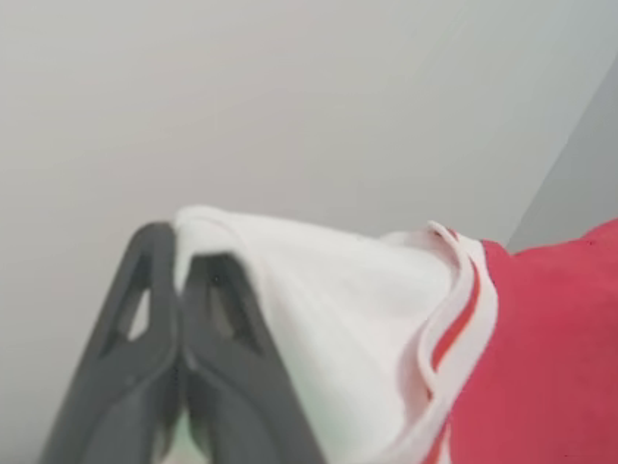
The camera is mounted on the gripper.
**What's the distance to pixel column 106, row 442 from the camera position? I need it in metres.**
0.069 m, roughly.

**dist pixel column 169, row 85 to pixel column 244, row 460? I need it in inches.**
Straight line: 13.3 in.

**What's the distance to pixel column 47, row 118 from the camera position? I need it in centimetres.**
Close to 35.4 cm.

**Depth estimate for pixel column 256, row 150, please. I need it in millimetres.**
It's about 448 mm away.

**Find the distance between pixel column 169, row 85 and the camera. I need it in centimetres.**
38.5 cm or so.

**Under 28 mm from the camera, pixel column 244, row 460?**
Nope

